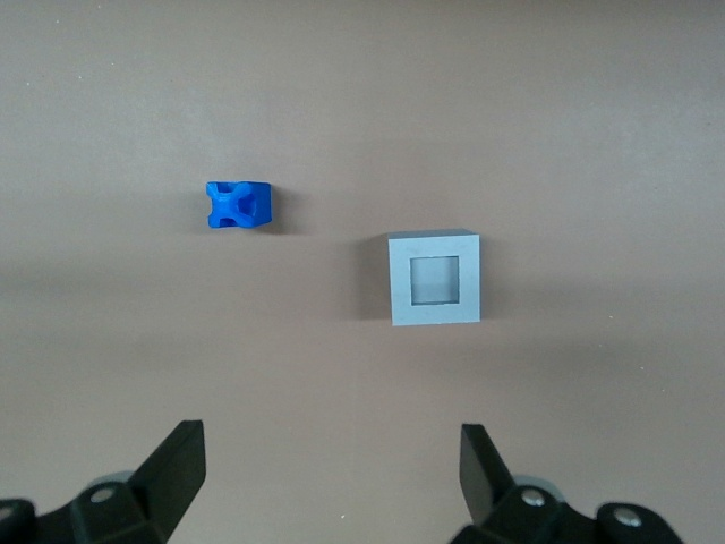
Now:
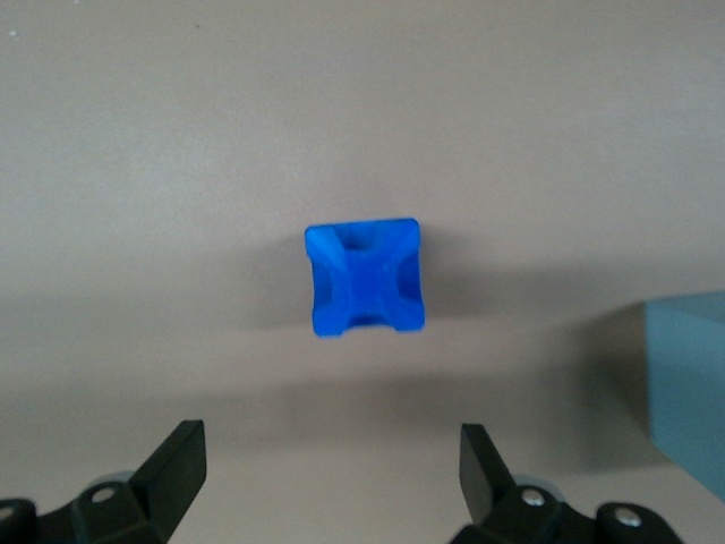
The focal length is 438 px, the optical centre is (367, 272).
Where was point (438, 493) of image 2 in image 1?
[281, 324]
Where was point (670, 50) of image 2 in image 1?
[398, 110]
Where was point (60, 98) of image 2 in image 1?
[100, 112]
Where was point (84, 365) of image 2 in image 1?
[106, 247]
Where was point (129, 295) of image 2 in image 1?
[131, 213]
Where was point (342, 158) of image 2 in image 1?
[238, 152]
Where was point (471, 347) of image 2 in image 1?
[299, 250]
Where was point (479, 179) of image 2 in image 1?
[304, 167]
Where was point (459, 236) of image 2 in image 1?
[294, 194]
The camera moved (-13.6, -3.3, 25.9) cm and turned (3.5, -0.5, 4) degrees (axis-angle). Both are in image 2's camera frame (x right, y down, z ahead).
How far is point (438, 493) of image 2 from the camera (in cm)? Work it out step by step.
In image 1: (281, 324)
Lens distortion: small
With the camera's turn undone = (281, 324) rotated by (-3.5, 0.5, -4) degrees = (289, 357)
Disparity in x = 289 - 438 = -149 px
Pixels from centre = 289 - 367 = -78 px
Depth = (focal length · move right - pixels from centre · move ahead) / disparity = (438 · (-13.6) - (-78) · 25.9) / (-149) = (-5956.8 - (-2020.2)) / (-149) = -3936.6 / (-149) = 26.4 cm
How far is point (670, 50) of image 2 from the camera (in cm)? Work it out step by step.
In image 1: (398, 110)
Lens distortion: small
With the camera's turn undone = (398, 110) rotated by (-3.5, 0.5, -4) degrees = (391, 138)
Disparity in x = 391 - 670 = -279 px
Pixels from centre = 391 - 367 = 24 px
Depth = (focal length · move right - pixels from centre · move ahead) / disparity = (438 · (-13.6) - 24 · 25.9) / (-279) = (-5956.8 - 621.6) / (-279) = -6578.4 / (-279) = 23.6 cm
